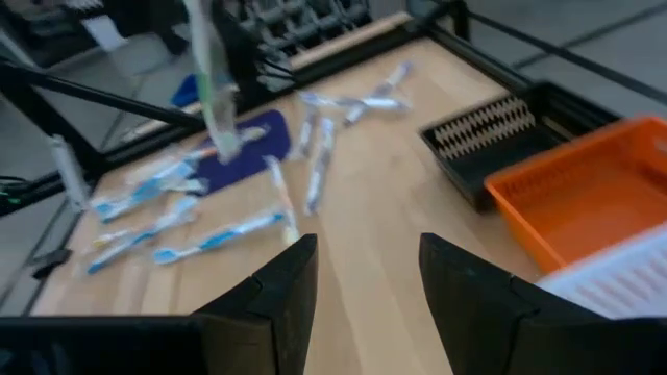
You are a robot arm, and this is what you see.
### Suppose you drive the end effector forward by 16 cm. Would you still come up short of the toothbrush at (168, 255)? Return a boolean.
true

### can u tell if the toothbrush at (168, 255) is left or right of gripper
left

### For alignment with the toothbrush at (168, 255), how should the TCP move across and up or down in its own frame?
left 23.2 cm, down 18.3 cm

